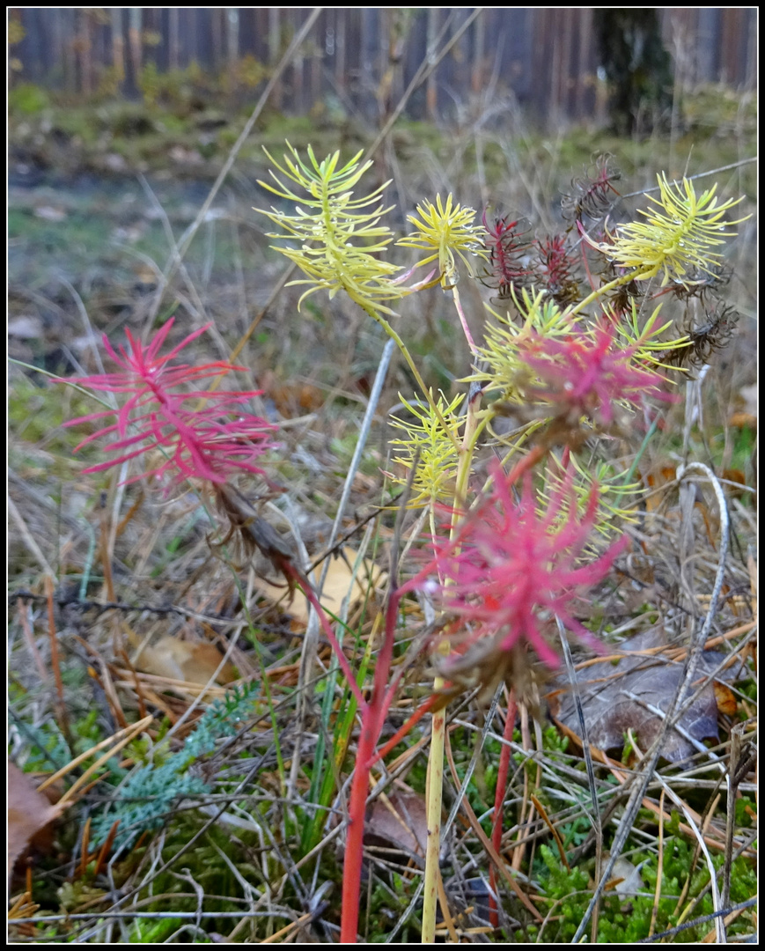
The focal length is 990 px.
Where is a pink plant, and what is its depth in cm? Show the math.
Pixel: (518, 568)
Opposite edges: (445, 667), (597, 494)
Size in the image = √((597 − 445)² + (667 − 494)²) = 230 px
True size ≈ 5.1 cm
Distance = focal length × true size ÷ size in the image = 990 × 5.1 ÷ 230 = 22.0 cm
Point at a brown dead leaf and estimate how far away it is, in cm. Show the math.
Pixel: (640, 700)
Opposite edges: (548, 698), (716, 702)
Size in the image = √((716 − 548)² + (702 − 698)²) = 168 px
True size ≈ 7.6 cm
Distance = focal length × true size ÷ size in the image = 990 × 7.6 ÷ 168 = 44.8 cm
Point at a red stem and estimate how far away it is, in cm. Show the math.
Pixel: (363, 776)
Opposite edges: (343, 941), (392, 591)
Size in the image = √((392 − 343)² + (941 − 591)²) = 353 px
True size ≈ 9.1 cm
Distance = focal length × true size ÷ size in the image = 990 × 9.1 ÷ 353 = 25.5 cm
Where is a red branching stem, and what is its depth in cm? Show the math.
Pixel: (498, 806)
Opposite edges: (490, 924), (513, 689)
Size in the image = √((513 − 490)² + (924 − 689)²) = 236 px
True size ≈ 7.9 cm
Distance = focal length × true size ÷ size in the image = 990 × 7.9 ÷ 236 = 33.1 cm
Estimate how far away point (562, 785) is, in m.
0.434
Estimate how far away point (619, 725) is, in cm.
44.4
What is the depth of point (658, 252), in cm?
26.4
